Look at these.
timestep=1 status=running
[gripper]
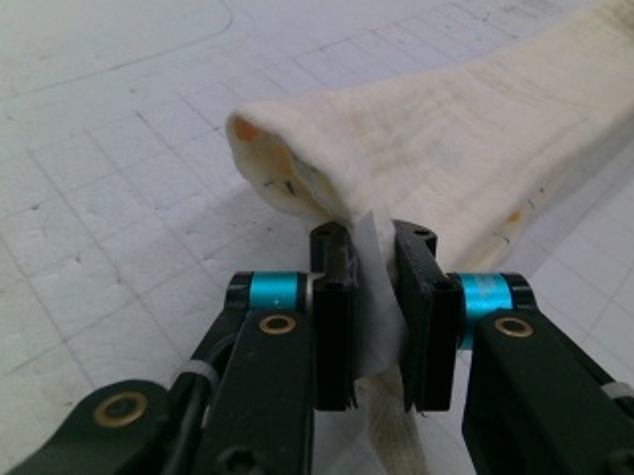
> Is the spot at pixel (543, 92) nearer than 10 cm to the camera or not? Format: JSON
{"estimate": false}
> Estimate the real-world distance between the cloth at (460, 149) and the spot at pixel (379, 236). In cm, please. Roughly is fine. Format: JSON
{"estimate_cm": 9}
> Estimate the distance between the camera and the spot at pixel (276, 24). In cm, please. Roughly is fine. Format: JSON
{"estimate_cm": 23}
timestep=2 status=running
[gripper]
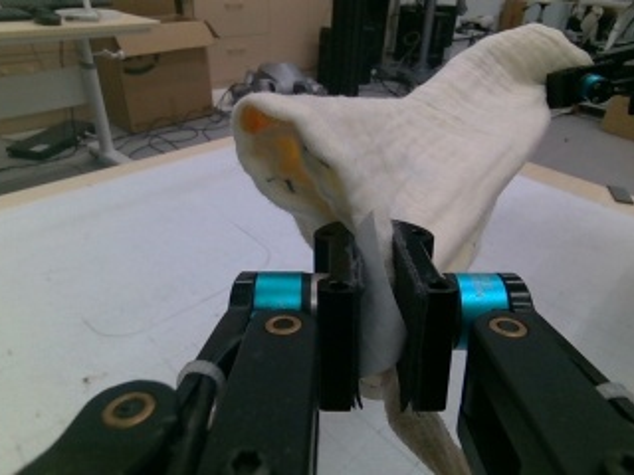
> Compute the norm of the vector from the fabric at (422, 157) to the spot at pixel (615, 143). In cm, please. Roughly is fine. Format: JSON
{"estimate_cm": 309}
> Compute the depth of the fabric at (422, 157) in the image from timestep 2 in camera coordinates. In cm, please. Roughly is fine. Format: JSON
{"estimate_cm": 18}
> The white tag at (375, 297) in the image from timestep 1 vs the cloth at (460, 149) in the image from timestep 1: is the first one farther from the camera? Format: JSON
{"estimate": false}
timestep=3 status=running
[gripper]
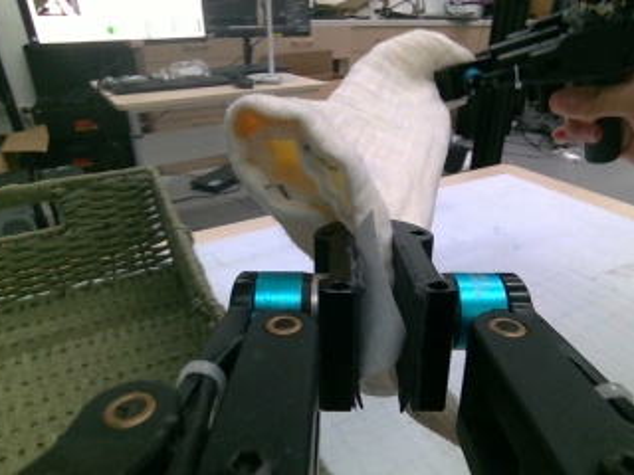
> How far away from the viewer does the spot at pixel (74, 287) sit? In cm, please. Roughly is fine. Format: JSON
{"estimate_cm": 44}
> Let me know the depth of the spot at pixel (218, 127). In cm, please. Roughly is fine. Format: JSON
{"estimate_cm": 204}
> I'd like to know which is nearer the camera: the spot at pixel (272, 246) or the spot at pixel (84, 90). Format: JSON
{"estimate": "spot at pixel (272, 246)"}
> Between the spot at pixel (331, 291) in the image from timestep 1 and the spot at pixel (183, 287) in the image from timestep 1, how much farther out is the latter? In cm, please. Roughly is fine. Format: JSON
{"estimate_cm": 5}
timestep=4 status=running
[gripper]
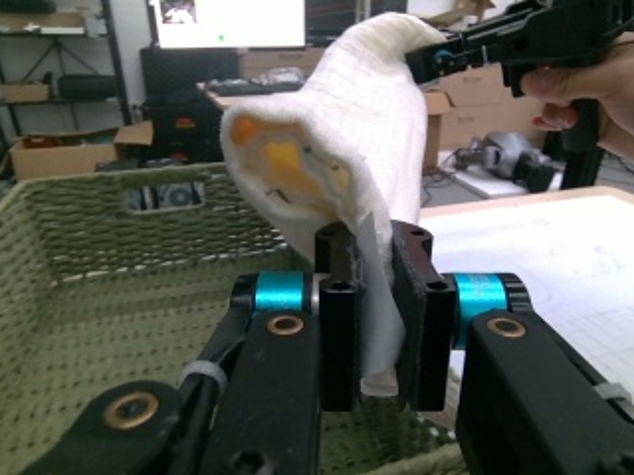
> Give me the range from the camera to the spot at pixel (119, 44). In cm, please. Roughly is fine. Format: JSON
{"estimate_cm": 278}
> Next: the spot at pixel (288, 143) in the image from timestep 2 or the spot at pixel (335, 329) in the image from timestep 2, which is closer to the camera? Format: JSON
{"estimate": "spot at pixel (335, 329) in the image from timestep 2"}
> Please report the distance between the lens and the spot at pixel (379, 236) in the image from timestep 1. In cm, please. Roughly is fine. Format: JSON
{"estimate_cm": 10}
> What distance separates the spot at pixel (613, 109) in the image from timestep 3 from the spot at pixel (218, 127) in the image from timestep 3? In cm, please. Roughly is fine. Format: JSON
{"estimate_cm": 193}
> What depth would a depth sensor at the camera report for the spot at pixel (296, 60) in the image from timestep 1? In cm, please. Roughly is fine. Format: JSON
{"estimate_cm": 21}
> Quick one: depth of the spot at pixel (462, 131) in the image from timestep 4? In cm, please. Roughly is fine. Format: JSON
{"estimate_cm": 318}
